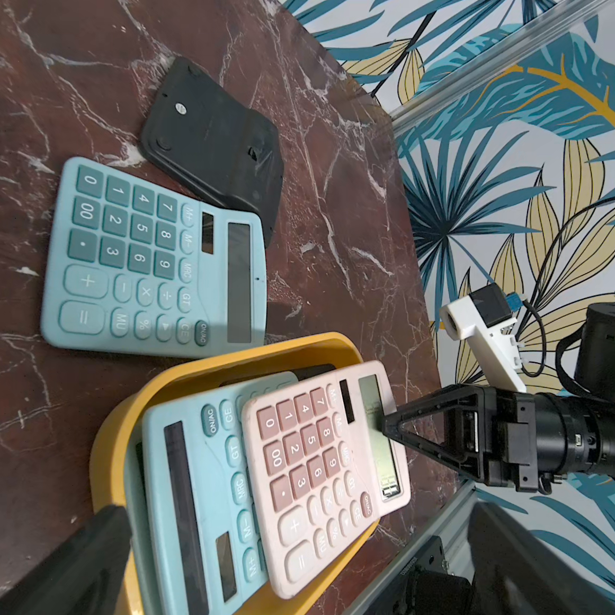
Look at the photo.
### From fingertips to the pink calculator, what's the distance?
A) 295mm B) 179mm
B

